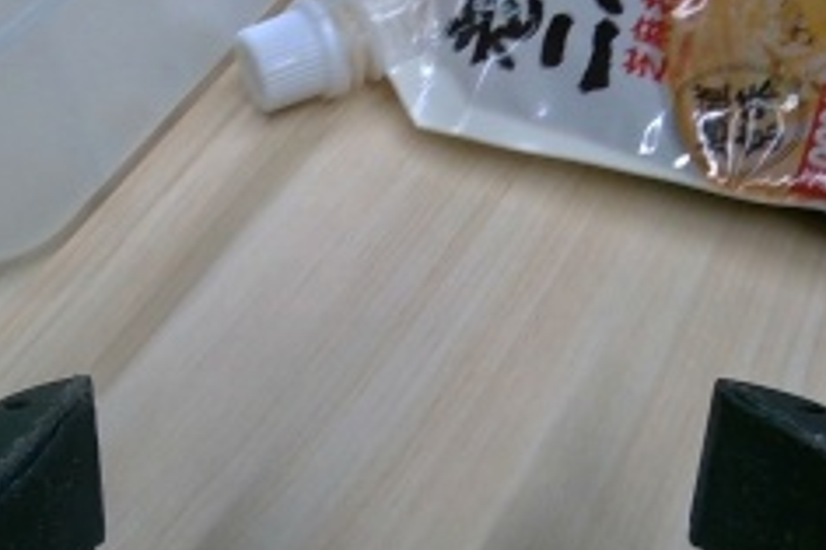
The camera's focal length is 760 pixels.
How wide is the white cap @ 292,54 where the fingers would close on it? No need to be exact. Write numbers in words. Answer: twenty-two millimetres
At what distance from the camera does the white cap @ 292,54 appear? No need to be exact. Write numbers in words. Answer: one hundred fifty-five millimetres
